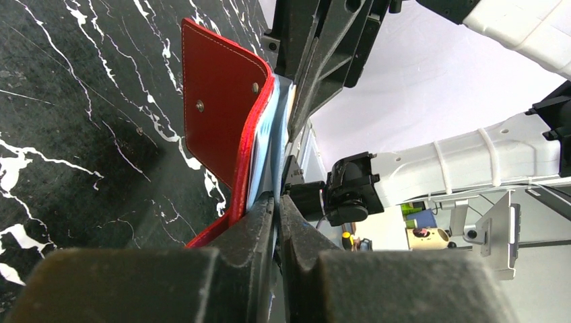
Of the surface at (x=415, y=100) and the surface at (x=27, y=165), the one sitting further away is the surface at (x=415, y=100).
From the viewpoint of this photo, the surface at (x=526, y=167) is 321 mm away.
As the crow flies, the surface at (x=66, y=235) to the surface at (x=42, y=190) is 27 mm.
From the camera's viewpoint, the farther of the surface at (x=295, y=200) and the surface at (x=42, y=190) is the surface at (x=295, y=200).
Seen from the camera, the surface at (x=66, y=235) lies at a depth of 157 mm.
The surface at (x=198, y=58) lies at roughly 171 mm from the camera.
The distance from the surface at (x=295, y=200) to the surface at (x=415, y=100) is 370 mm.
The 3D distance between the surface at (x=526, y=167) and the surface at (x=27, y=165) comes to 440 mm.
